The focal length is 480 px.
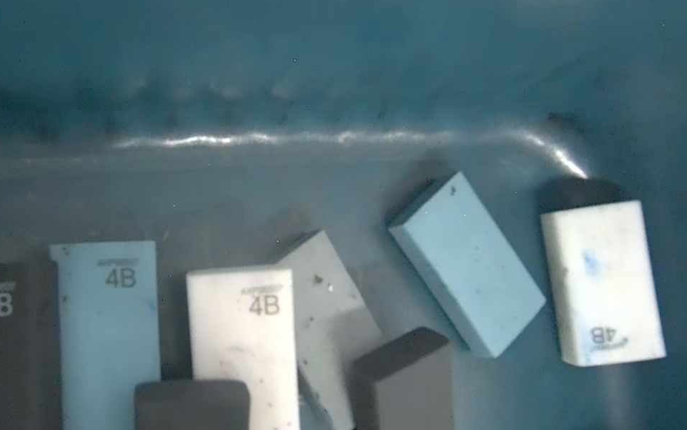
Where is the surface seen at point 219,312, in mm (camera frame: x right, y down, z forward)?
(-28, 21, 106)

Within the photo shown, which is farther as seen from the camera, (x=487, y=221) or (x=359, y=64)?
(x=487, y=221)

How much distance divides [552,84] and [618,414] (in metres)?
0.102

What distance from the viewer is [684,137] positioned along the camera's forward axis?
0.531 ft

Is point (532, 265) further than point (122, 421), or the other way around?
point (532, 265)

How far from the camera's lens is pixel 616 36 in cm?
12.8

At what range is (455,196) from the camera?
5.85 inches

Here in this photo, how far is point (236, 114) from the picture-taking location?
120mm

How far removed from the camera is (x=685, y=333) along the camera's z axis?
172mm

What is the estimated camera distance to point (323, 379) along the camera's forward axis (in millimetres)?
124

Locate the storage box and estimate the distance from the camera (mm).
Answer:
(202, 13), 79 mm

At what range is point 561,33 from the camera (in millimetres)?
121

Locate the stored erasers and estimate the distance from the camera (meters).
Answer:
[246,363], 0.108 meters

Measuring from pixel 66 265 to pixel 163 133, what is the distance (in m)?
0.039

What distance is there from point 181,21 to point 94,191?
0.164 feet

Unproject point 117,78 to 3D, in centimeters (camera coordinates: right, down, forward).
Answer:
(-4.6, -2.6, 9.1)

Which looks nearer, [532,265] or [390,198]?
[390,198]

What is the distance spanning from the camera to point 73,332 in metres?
0.095

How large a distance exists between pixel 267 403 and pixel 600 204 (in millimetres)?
125
